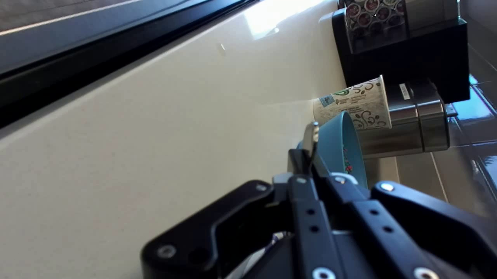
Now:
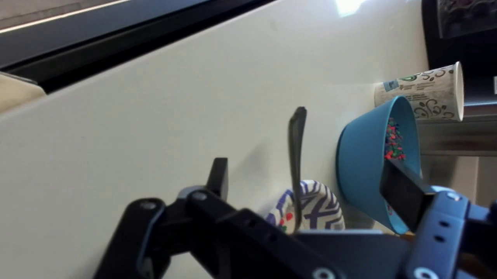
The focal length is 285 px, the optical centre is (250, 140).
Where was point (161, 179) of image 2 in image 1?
[123, 263]
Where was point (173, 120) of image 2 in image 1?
[129, 180]
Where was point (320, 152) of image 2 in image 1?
hidden
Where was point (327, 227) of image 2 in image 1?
hidden
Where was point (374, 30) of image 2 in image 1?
[303, 50]
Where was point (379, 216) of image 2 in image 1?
hidden
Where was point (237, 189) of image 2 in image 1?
hidden
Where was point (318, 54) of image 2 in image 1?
[265, 77]
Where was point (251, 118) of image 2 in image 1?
[215, 157]
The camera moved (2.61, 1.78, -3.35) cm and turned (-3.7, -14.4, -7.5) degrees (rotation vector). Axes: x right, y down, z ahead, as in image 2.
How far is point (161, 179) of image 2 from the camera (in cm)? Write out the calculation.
Match in image 1: (123, 263)
Lens distortion: small
With the camera's turn undone = (123, 263) rotated by (3.7, 14.4, 7.5) degrees = (191, 222)
Disparity in y = 222 - 179 = 43 px
Pixels from centre = 222 - 140 = 82 px
Depth = (focal length * move down - pixels from centre * move ahead) / disparity = (285 * 1.78 - 82 * (-3.35)) / 43 = (507.3 - (-274.7)) / 43 = 782 / 43 = 18.2 cm
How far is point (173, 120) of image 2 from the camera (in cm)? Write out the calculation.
Match in image 1: (129, 180)
Lens distortion: small
With the camera's turn undone = (129, 180) rotated by (3.7, 14.4, 7.5) degrees = (204, 149)
Disparity in x = 204 - 173 = 31 px
Pixels from centre = 204 - 250 = -46 px
Depth = (focal length * move right - pixels from centre * move ahead) / disparity = (285 * 2.61 - (-46) * (-3.35)) / 31 = (743.85 - 154.1) / 31 = 589.75 / 31 = 19.0 cm
